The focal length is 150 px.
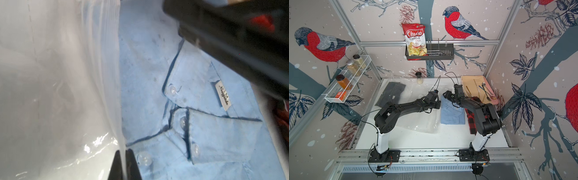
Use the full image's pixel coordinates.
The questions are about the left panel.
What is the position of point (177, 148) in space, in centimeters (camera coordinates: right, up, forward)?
(2.9, -4.9, 14.9)

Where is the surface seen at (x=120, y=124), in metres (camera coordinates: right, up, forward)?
(-0.023, -0.029, 0.136)

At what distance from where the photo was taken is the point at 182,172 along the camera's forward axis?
15.1 cm

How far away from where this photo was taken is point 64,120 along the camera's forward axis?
0.129 m

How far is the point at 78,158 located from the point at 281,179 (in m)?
0.251

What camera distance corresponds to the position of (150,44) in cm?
14.2

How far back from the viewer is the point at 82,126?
13.5 cm

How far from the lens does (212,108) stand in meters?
0.176

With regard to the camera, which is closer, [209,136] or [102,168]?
[102,168]

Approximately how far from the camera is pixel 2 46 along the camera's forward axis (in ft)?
0.364

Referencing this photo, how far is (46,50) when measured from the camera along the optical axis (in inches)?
4.97

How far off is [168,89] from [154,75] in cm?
1.9

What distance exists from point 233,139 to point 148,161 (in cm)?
10.4

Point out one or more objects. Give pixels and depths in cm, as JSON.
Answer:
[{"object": "shirt", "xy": [175, 125], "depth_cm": 14.9}]

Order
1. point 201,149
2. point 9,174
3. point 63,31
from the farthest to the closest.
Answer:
point 201,149 → point 63,31 → point 9,174

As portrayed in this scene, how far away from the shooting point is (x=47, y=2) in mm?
131

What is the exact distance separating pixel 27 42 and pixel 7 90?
0.044 metres

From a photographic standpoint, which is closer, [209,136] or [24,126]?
[24,126]
